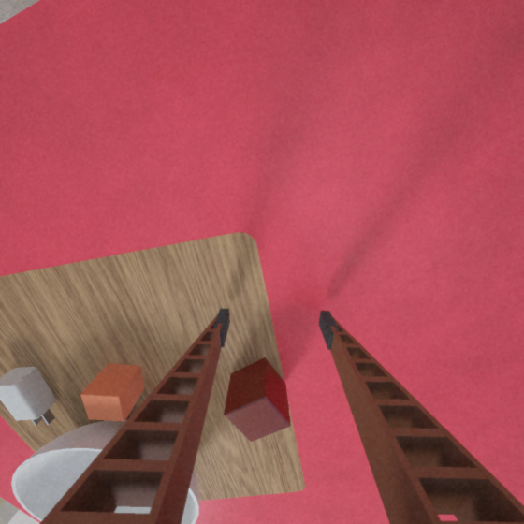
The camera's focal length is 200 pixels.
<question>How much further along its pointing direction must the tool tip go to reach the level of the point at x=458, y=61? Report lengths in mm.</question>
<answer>19mm</answer>
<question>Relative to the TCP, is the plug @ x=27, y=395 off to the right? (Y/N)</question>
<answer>N</answer>
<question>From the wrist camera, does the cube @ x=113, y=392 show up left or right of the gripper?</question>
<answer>left</answer>
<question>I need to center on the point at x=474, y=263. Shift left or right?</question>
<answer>right</answer>
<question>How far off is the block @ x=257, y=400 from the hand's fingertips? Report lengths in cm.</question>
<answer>6.2cm</answer>
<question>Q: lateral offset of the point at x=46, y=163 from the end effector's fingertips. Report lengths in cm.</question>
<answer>14.9cm to the left</answer>
